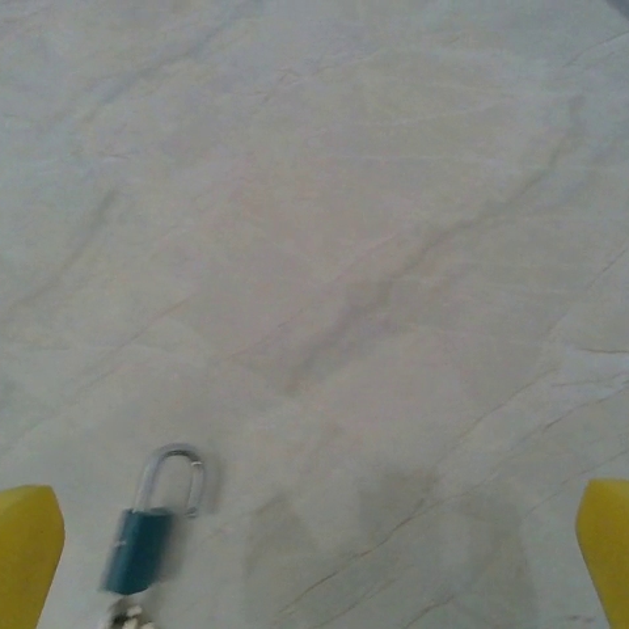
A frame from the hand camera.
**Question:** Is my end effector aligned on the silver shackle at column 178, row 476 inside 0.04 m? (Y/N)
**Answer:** N

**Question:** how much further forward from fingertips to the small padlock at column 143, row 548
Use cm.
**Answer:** It's 5.3 cm.

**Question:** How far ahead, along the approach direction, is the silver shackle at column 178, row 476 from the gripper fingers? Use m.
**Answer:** Estimated 0.076 m.

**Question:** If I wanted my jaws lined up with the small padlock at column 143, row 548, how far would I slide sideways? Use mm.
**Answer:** Looks like 58 mm left.

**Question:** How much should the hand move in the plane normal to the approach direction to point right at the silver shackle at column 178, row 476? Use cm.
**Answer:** The gripper should go 5.0 cm left and 6.4 cm down.

